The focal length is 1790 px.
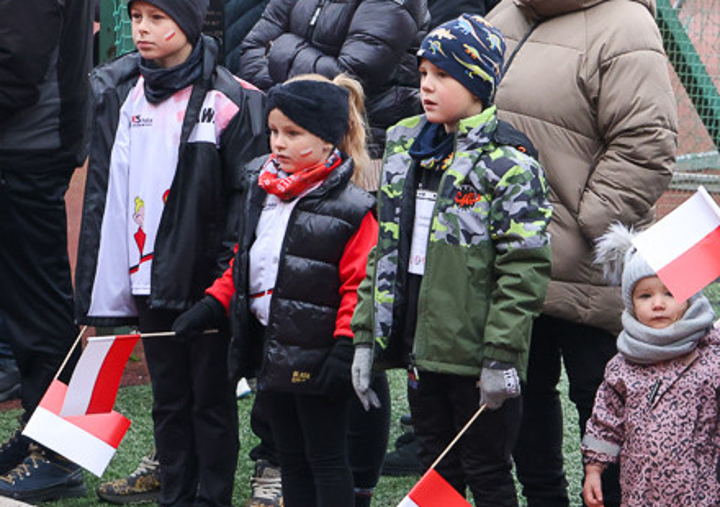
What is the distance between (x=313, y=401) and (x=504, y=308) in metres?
0.74

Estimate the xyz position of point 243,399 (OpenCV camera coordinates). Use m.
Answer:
(-0.48, 0.61, 7.50)

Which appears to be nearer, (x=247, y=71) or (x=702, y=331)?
(x=702, y=331)

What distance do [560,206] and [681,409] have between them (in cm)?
85

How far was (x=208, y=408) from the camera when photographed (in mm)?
5411

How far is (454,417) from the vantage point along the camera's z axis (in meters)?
4.77

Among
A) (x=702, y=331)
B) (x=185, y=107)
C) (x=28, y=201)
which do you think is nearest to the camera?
(x=702, y=331)

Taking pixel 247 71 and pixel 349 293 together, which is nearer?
pixel 349 293

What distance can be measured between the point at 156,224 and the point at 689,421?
5.88 ft

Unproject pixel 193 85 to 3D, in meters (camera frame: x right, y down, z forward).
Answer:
(-0.50, -0.51, 5.44)

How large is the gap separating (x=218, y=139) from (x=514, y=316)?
1.25 meters

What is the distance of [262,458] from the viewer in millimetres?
6113

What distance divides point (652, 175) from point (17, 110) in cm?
238

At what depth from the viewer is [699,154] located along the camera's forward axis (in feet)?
37.3

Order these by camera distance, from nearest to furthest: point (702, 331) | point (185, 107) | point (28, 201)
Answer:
1. point (702, 331)
2. point (185, 107)
3. point (28, 201)

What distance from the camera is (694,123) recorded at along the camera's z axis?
11.4 meters

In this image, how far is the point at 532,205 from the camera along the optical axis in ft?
15.1

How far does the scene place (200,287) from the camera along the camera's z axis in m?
5.41

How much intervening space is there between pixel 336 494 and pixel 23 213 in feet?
6.21

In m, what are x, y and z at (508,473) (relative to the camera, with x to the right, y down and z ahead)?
(0.39, 0.58, 4.76)

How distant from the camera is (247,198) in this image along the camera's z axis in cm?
521

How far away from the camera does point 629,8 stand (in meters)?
5.16

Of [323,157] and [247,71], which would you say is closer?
[323,157]
